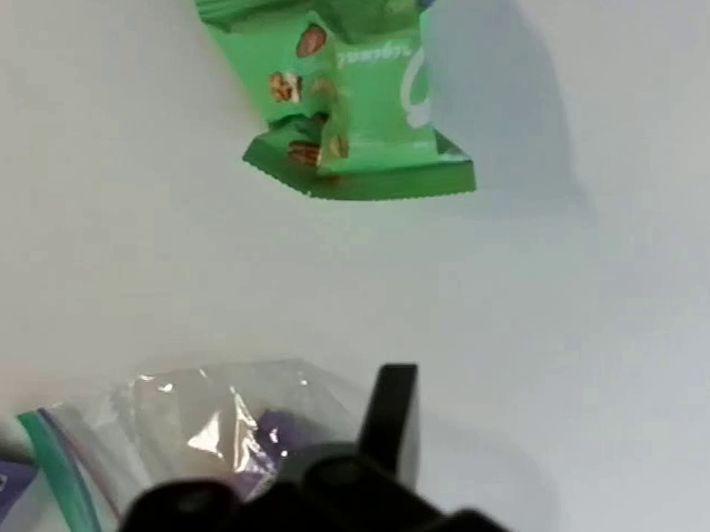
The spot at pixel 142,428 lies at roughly 14.8 inches from the camera.
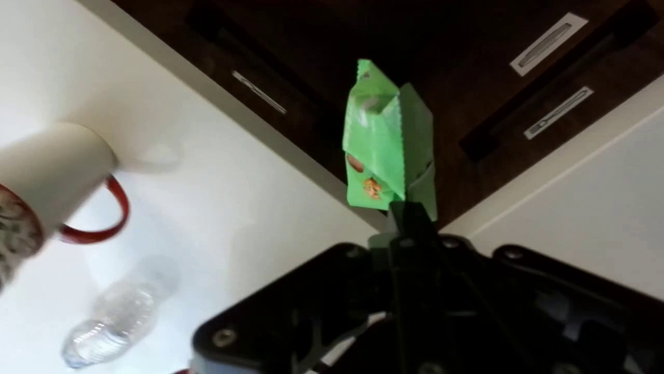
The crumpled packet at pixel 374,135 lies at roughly 6.3 inches from the camera.
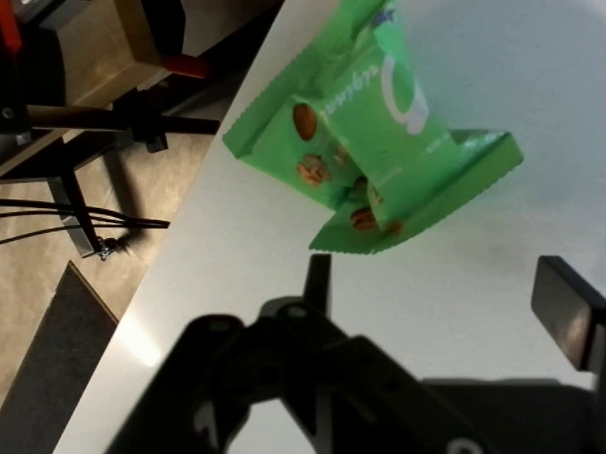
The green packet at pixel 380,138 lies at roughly 6.1 inches from the camera.
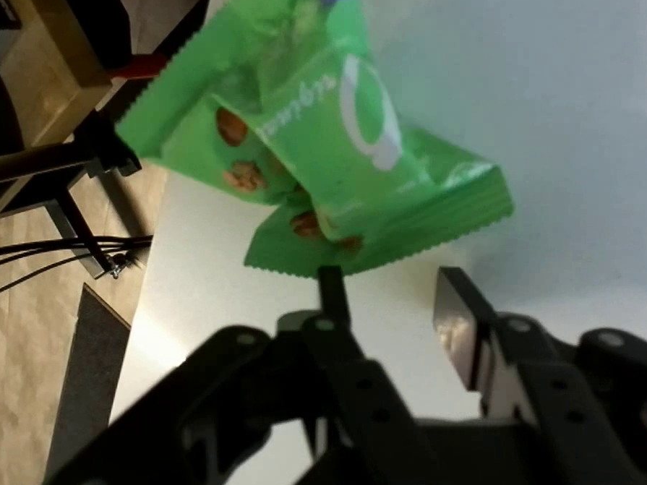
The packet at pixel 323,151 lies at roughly 5.6 inches from the camera.
